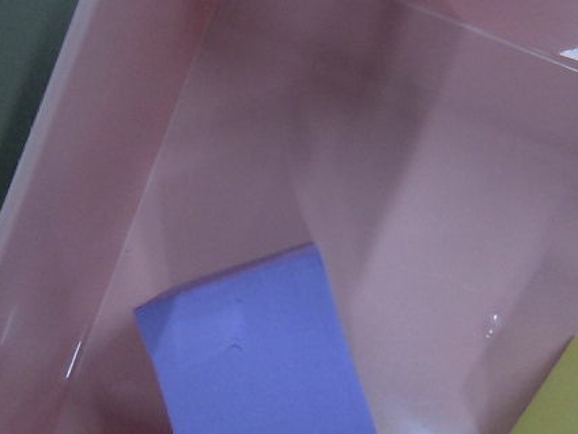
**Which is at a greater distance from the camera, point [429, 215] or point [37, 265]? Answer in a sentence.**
Point [429, 215] is further.

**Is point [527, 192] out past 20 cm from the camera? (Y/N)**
Y

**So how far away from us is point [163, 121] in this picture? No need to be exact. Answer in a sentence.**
I'd estimate 25 cm.

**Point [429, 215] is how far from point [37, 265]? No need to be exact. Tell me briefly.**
About 15 cm.

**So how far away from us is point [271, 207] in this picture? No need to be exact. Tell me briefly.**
Close to 25 cm.

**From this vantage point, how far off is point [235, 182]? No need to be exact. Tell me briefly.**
25 cm.

